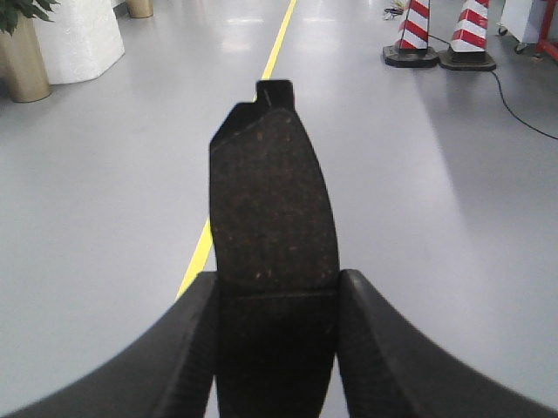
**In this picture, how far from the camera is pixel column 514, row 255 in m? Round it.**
Somewhere near 1.6 metres.

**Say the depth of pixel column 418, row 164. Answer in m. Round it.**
2.1 metres, roughly.

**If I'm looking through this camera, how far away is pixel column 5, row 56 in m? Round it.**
Looks like 2.6 metres.

